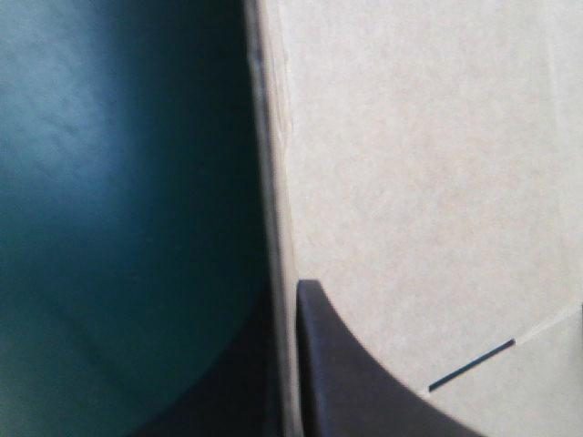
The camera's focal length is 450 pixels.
How far off is pixel x=153, y=308 from whoever took this picture? Roughly is fine. Don't use digits.
Sixteen centimetres.
Depth estimate for pixel x=445, y=363, please. Roughly is fine. Don't use digits.
Twenty-two centimetres.
Is pixel x=213, y=39 or is pixel x=57, y=234 the farther one from the camera?
Pixel x=213, y=39.
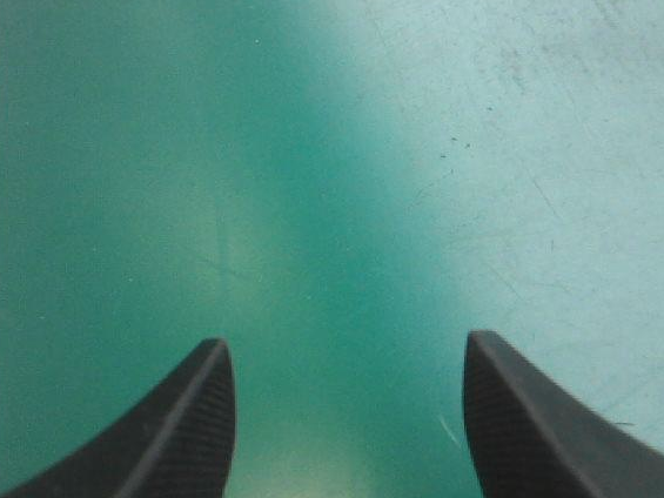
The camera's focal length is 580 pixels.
How far off is pixel x=335, y=488 from whoever took this picture? Roughly is fine. Don't use digits.
Thirty-three centimetres.
Depth estimate for pixel x=302, y=78, please. Roughly is fine. Don't use digits.
Forty-three centimetres.
Is pixel x=641, y=330 or is pixel x=146, y=416 the farther one from the camera?
Pixel x=641, y=330.
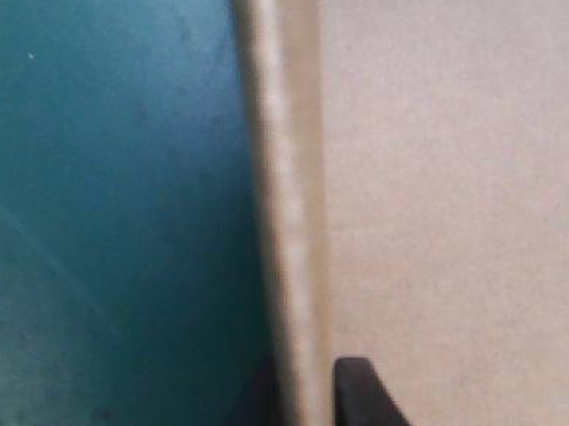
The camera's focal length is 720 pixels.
How far off is pixel x=354, y=38 from whoever took this picture? Roughly is fine. Don't use digits.
Nineteen centimetres.
Depth estimate for pixel x=210, y=330, please. Roughly is fine. Don't use digits.
Twenty centimetres.
